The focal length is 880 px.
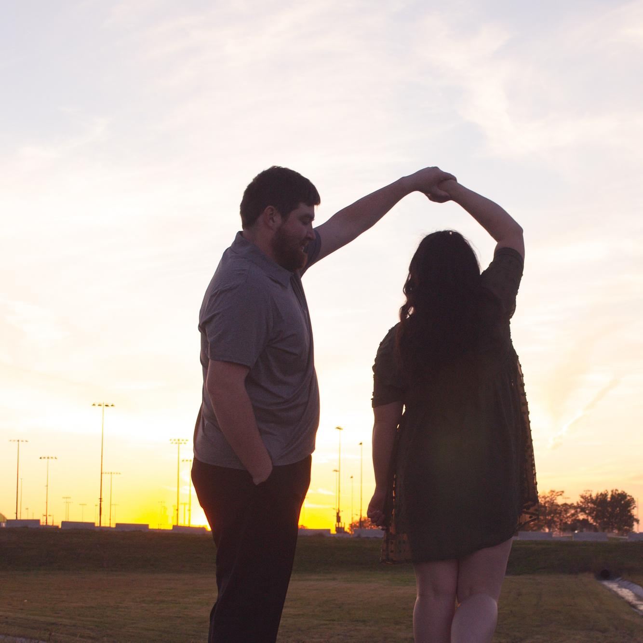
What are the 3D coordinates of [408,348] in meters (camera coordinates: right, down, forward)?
(0.35, 0.11, 3.55)

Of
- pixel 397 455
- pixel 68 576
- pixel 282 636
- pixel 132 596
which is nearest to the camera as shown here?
pixel 397 455

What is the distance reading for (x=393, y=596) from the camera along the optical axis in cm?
2450

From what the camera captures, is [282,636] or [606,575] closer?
[282,636]

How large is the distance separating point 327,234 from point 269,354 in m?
1.06

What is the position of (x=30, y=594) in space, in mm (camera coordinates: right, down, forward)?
(-7948, 7435, 24109)

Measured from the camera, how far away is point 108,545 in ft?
155

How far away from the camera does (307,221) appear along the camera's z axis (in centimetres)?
339

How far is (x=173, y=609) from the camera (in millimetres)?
19141

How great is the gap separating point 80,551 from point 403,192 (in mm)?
43964

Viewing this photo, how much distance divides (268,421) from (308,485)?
1.09ft

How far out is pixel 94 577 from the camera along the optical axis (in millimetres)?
35312

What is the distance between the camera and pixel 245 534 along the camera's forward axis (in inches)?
123

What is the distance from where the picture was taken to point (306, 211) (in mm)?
3365

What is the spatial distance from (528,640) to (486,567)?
11.5 metres

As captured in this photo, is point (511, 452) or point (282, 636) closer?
point (511, 452)

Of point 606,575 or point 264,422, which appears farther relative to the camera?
point 606,575

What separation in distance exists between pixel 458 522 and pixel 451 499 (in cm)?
9

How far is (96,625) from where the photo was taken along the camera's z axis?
13.6 m

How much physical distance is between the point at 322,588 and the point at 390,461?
26893 mm

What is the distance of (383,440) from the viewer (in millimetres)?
3646

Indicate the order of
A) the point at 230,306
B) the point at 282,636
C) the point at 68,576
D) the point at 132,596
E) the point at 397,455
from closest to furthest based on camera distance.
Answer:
the point at 230,306, the point at 397,455, the point at 282,636, the point at 132,596, the point at 68,576

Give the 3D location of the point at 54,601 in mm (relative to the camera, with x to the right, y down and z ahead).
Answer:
(-6312, 6608, 20875)
